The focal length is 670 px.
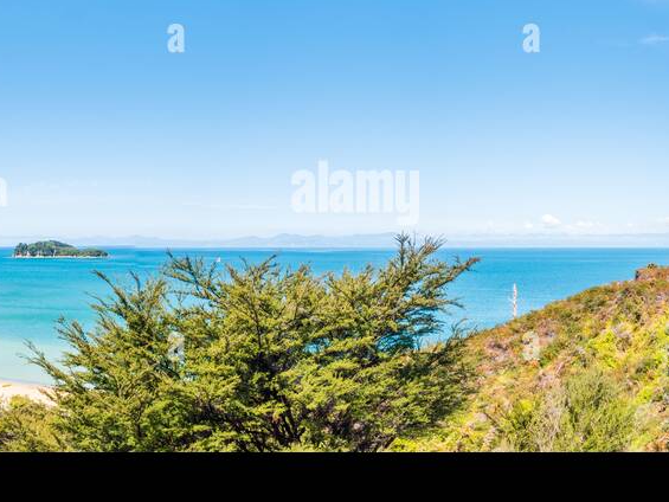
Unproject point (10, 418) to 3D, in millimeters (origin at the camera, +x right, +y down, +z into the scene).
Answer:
(-8914, 4610, 18736)

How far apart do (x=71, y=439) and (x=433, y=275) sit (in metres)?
7.92

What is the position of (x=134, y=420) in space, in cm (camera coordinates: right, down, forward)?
(-366, 312, 1242)

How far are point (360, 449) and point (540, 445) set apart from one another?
19.3 feet

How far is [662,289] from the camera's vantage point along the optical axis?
24925 mm

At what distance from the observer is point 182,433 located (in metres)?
11.6

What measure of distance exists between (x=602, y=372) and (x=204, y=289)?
8.07m

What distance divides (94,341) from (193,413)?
12.2 feet

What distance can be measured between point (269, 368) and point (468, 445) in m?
3.96

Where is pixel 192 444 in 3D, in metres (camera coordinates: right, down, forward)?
(-2.41, 3.31, 11.52)

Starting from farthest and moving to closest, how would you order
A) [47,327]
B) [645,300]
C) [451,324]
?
[47,327] → [645,300] → [451,324]

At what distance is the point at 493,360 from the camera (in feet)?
81.9

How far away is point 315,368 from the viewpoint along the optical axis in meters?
11.3

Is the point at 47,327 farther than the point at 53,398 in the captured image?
Yes

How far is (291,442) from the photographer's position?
1154cm

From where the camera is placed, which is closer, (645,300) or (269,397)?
(269,397)

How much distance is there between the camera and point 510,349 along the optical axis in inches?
1020

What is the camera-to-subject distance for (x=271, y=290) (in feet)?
42.0

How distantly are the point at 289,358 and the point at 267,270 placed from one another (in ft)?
7.05

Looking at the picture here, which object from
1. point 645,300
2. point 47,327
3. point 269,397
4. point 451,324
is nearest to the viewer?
point 269,397

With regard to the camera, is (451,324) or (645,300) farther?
(645,300)

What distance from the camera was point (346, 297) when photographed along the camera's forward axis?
1281 centimetres

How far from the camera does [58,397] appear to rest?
1442cm
